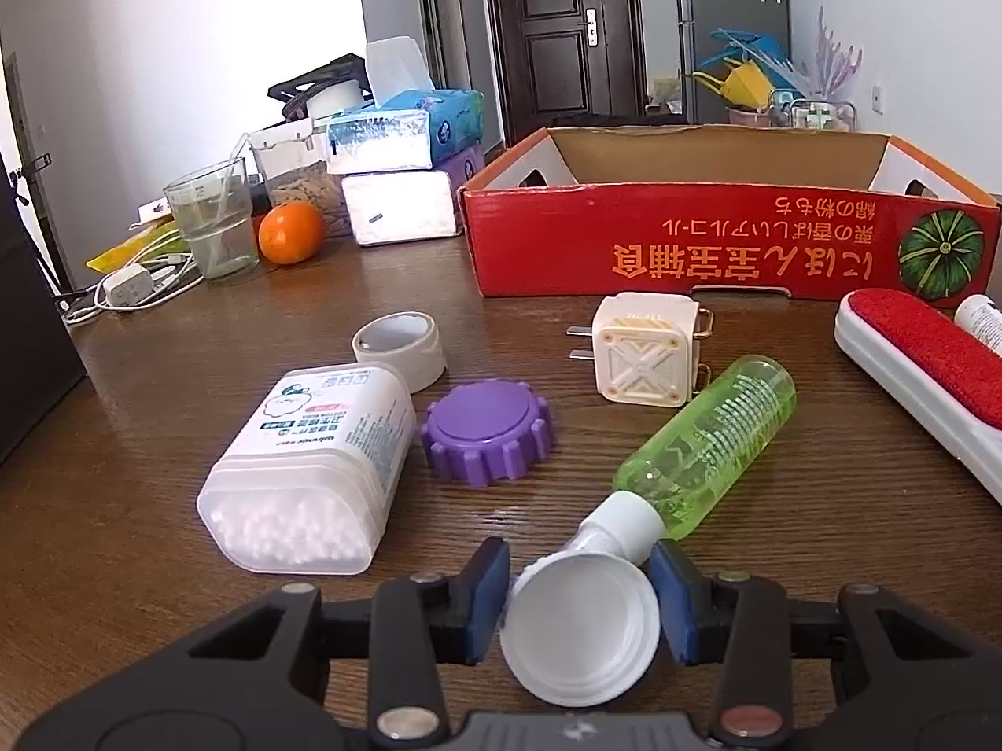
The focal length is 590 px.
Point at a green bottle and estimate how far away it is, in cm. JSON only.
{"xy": [708, 446], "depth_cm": 19.1}
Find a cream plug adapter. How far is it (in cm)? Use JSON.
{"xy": [649, 359], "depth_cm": 24.6}
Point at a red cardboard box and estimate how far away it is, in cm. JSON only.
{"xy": [731, 245], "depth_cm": 31.9}
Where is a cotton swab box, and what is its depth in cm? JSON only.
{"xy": [311, 469], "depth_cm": 17.7}
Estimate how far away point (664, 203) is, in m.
0.309
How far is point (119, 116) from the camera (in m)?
2.341
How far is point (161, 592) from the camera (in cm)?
18.5
